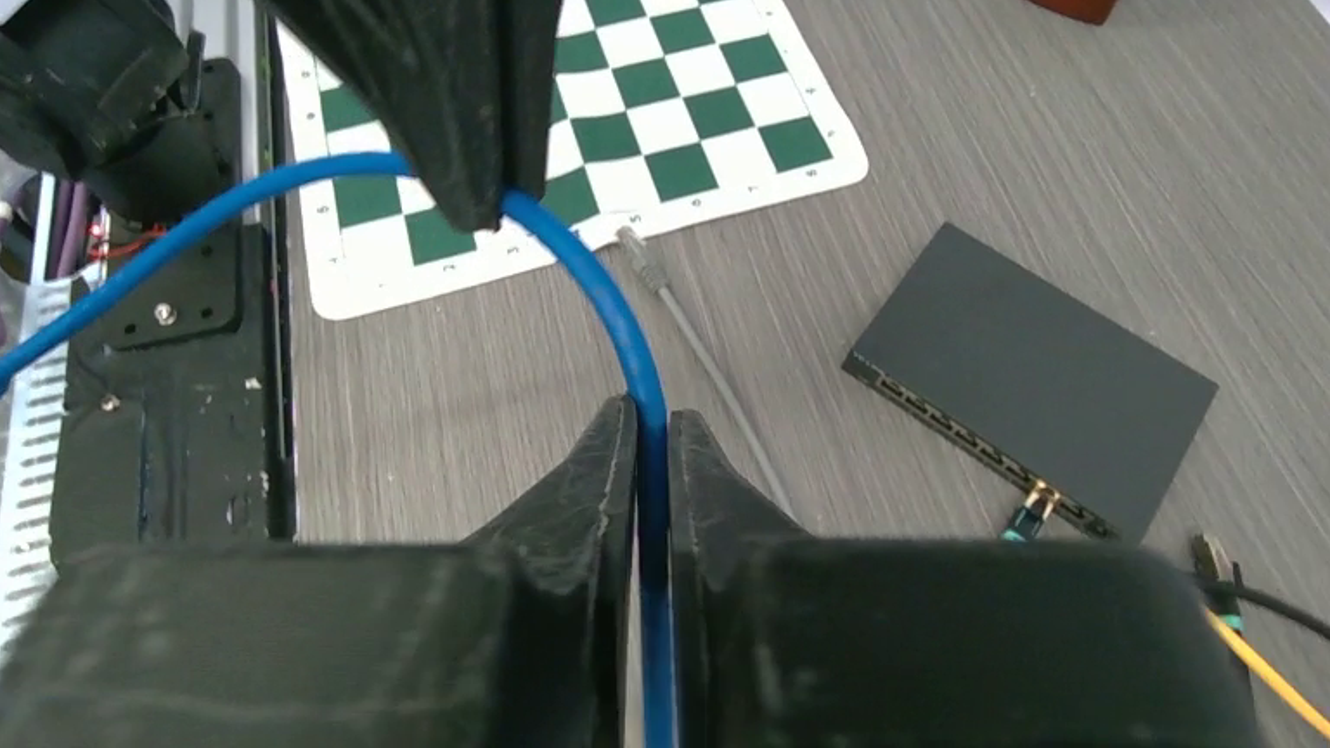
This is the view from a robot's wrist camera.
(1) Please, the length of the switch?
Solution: Roughly 16cm
